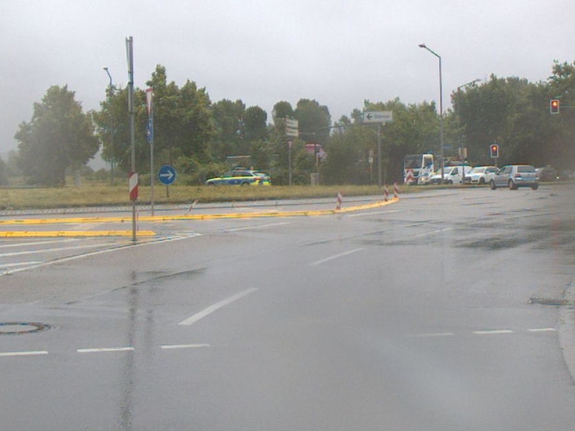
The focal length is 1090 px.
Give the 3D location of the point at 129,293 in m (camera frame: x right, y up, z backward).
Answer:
(-3.02, -1.41, -20.96)

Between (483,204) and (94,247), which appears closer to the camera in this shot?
(94,247)

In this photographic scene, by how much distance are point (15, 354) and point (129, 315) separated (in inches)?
476

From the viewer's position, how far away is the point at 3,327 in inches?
396

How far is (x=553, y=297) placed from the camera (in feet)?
41.3

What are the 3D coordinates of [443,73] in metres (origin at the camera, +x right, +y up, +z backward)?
(6.51, 5.62, -44.91)

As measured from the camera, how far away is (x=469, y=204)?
3326 cm

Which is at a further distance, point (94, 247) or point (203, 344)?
point (94, 247)

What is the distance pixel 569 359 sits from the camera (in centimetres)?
866

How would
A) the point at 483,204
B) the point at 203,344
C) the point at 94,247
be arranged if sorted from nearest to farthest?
the point at 203,344 < the point at 94,247 < the point at 483,204

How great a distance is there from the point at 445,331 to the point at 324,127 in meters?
36.0

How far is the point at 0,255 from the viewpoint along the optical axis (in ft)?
58.1

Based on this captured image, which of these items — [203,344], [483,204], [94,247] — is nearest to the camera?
[203,344]

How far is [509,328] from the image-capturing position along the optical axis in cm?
1017

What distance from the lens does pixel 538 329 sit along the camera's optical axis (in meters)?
10.2

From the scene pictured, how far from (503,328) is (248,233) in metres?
12.7

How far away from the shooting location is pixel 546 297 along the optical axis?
1260 centimetres

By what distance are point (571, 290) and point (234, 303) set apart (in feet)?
13.9

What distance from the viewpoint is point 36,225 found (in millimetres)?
25623

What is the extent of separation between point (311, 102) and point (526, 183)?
22575 mm

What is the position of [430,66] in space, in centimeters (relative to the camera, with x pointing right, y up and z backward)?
(599, 594, -4509)

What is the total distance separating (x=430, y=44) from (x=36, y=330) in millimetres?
36503
